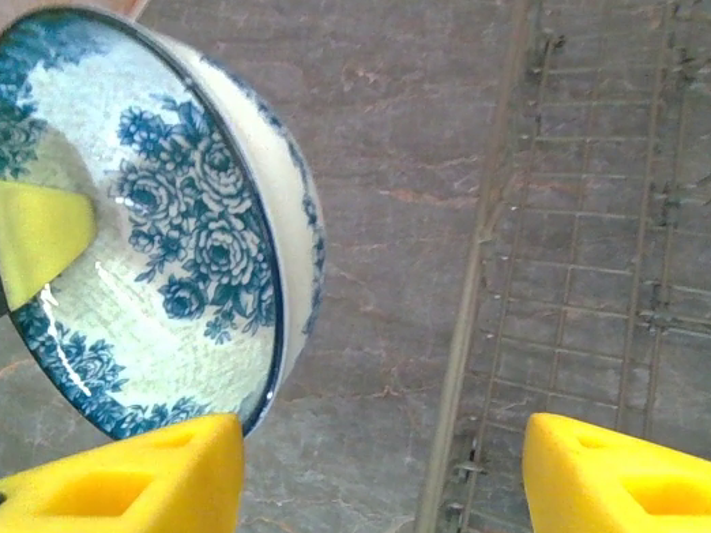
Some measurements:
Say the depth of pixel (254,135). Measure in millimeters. 109 millimeters.
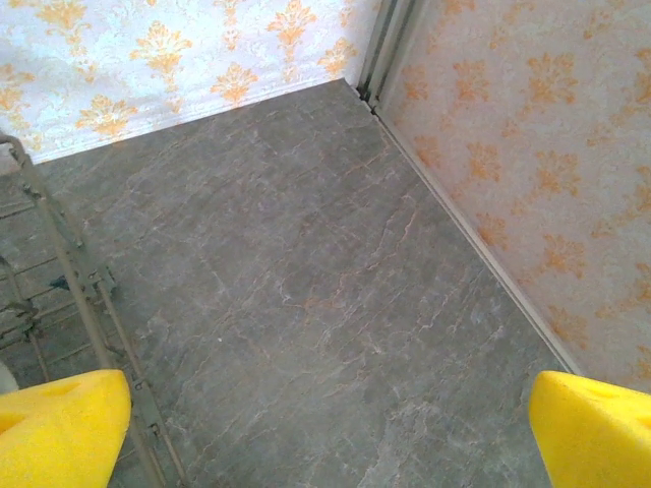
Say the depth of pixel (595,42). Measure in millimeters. 331 millimeters.
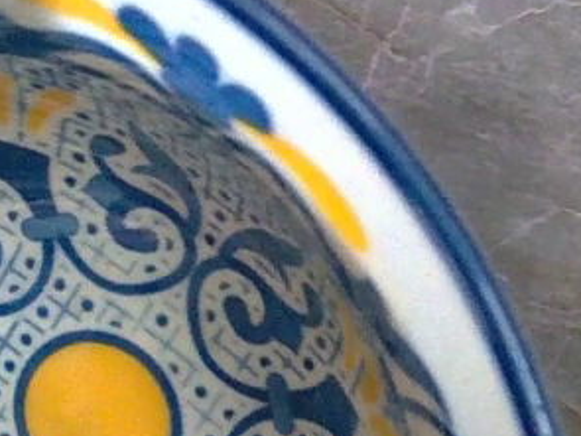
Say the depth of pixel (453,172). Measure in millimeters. 119 millimeters.
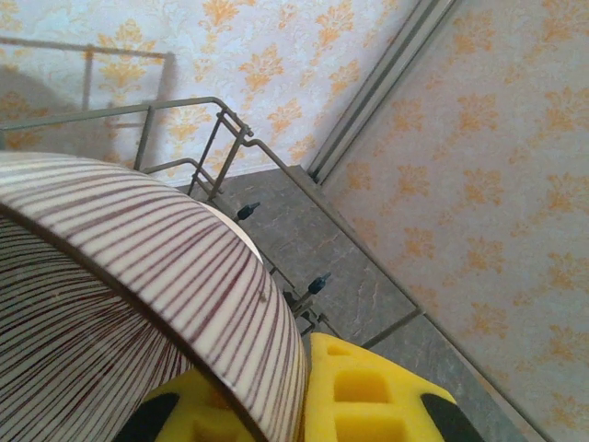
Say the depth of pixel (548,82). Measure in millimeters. 395 millimeters.
